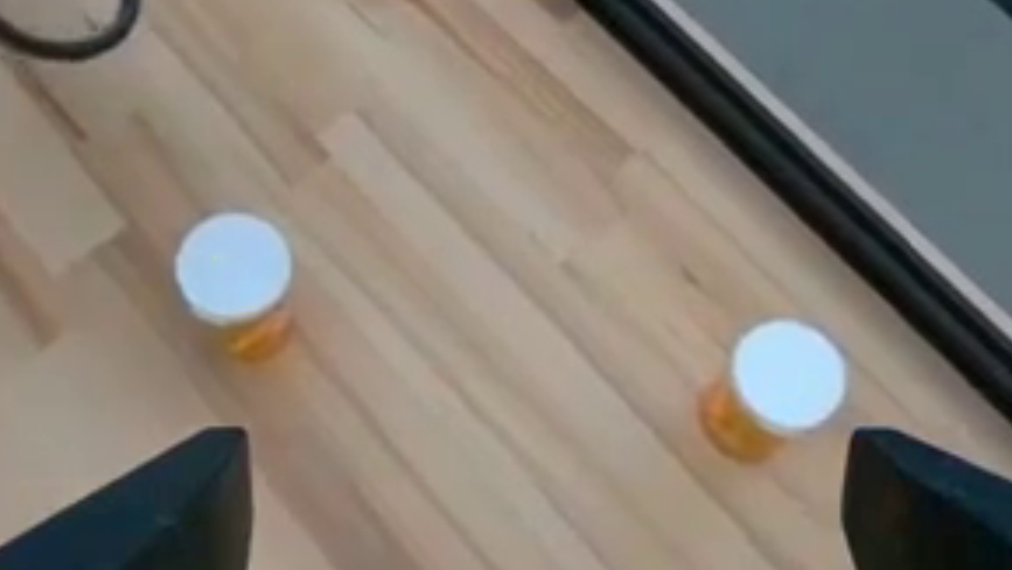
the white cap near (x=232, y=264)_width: 1.8in
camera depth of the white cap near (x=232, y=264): 17.9in
